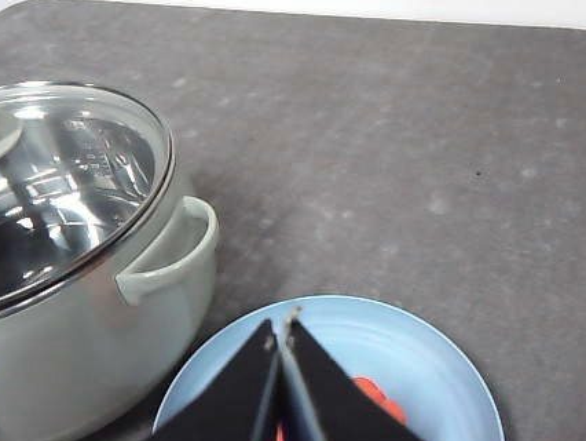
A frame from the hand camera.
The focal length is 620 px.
Prompt: Which is more close to camera, point x=296, y=0 or point x=66, y=268?
Response: point x=66, y=268

Prompt: Let me check the distance from point x=266, y=263 to point x=505, y=313. (Unit: meters) A rough figure will do.
Response: 0.18 m

Prompt: Find the distance between point x=281, y=170 and the camera. (Unit: meters) A rough figure will do.
Response: 0.58 m

Prompt: Can you tell how far point x=505, y=313 is from the camera, in meters? A rough figure will do.
Response: 0.43 m

Prompt: Of point x=196, y=181 and point x=266, y=263, which sits deeper in the scene?
Response: point x=196, y=181

Prompt: Camera distance of point x=370, y=55, in meters? A rough figure will do.
Response: 0.72 m

Prompt: dist point x=66, y=268 to point x=296, y=0, in meters? A rough figure will do.
Response: 0.63 m

Prompt: Distance between point x=196, y=181 and point x=370, y=55 please
(Unit: meters) A rough figure will do.
Response: 0.28 m

